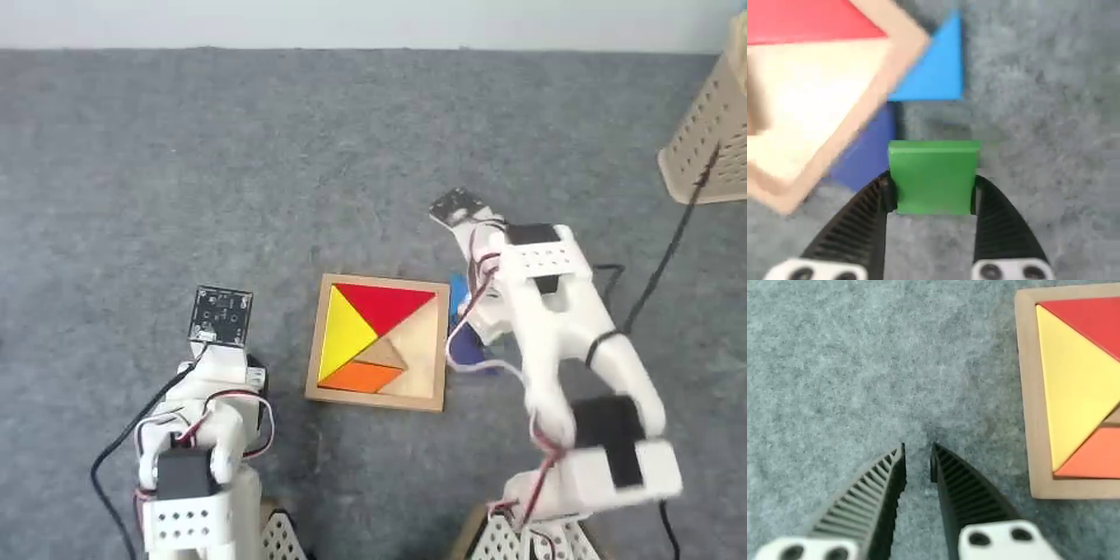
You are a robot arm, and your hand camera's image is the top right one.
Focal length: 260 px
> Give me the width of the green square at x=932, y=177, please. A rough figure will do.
4 cm.
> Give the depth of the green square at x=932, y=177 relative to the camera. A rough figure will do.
11 cm.
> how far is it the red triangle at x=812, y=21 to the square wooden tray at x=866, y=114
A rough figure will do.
4 cm.
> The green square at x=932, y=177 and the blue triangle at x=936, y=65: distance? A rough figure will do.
5 cm.
